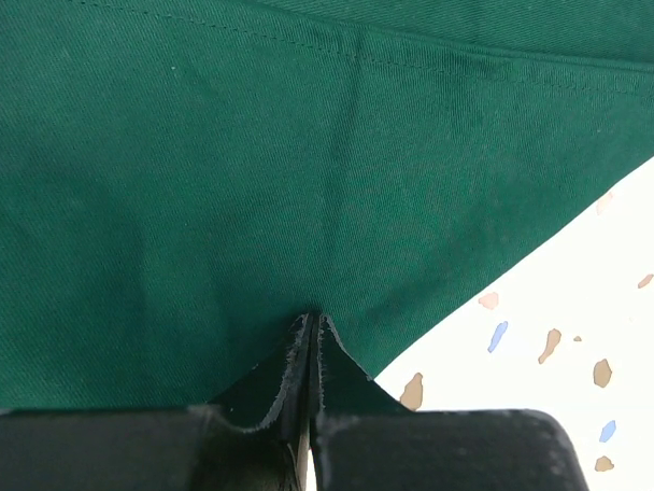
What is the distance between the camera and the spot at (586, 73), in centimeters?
Its depth is about 15.2 cm.
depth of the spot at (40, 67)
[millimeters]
Its depth is about 99 mm.
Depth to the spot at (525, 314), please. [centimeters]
About 18.6 cm from the camera.
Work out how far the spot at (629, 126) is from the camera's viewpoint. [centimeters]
I'd estimate 16.1 cm.
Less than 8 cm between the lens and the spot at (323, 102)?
No
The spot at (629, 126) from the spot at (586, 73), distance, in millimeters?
30 mm or so.
